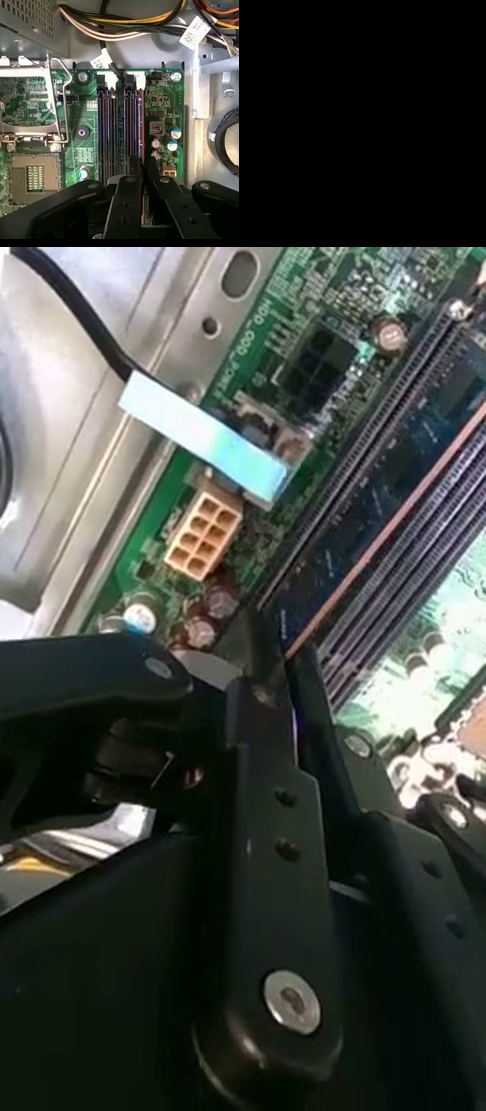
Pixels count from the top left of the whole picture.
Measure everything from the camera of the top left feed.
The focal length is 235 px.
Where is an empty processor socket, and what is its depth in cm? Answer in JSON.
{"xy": [33, 176], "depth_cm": 18.6}
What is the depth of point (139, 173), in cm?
13.3
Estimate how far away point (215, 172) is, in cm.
20.3
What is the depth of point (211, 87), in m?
0.197
